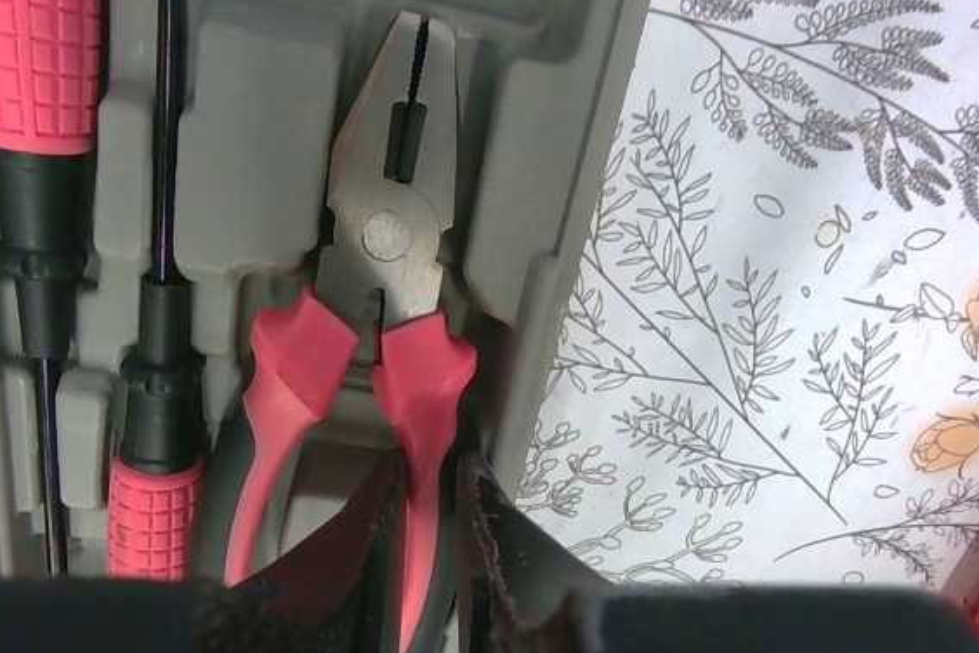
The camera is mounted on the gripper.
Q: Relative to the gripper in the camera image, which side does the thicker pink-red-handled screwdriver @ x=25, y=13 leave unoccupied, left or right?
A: Right.
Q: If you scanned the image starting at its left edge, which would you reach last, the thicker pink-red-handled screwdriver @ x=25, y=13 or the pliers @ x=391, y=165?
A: The pliers.
